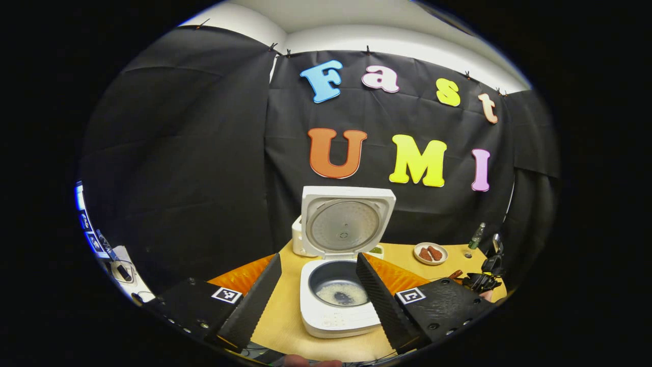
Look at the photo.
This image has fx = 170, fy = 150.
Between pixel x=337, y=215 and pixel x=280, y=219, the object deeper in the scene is pixel x=280, y=219.
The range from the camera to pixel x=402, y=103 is 78cm.
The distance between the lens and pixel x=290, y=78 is 85cm.
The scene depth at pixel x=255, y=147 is 85cm.
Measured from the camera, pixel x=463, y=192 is 75cm away.
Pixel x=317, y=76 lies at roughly 82cm from the camera.
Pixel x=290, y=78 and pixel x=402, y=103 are 75cm apart.
